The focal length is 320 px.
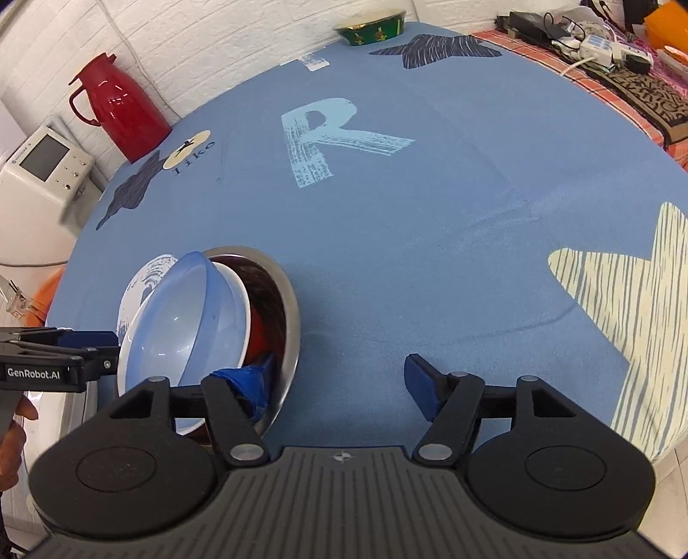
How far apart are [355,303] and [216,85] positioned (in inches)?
29.34

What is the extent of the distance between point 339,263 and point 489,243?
101 millimetres

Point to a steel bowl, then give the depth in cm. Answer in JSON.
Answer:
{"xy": [289, 296], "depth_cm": 13.7}

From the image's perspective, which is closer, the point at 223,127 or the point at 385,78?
the point at 385,78

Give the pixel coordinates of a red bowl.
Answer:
(262, 330)

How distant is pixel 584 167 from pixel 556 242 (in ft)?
0.298

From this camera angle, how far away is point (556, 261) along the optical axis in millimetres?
166

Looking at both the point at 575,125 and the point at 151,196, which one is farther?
the point at 151,196

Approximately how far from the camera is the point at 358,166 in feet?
0.904

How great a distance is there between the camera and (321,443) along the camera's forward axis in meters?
0.156

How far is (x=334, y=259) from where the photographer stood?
0.223 m

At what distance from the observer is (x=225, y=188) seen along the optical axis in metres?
0.339

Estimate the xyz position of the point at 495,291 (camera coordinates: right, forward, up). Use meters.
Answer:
(0.087, 0.171, -0.007)

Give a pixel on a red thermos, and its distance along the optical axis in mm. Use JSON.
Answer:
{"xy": [125, 111], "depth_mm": 532}

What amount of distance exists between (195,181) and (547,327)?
0.423m

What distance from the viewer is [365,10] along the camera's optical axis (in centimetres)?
57.0

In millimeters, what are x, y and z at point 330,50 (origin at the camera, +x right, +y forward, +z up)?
(-29, 578, 507)

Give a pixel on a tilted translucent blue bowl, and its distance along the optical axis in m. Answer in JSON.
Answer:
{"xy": [184, 318], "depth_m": 0.142}

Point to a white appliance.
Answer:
[37, 172]

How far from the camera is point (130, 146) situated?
0.590 meters

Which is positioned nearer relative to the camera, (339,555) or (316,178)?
(339,555)

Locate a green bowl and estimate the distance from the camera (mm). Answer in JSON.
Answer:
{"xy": [372, 28], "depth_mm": 491}

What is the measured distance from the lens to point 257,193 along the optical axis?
30.7 centimetres
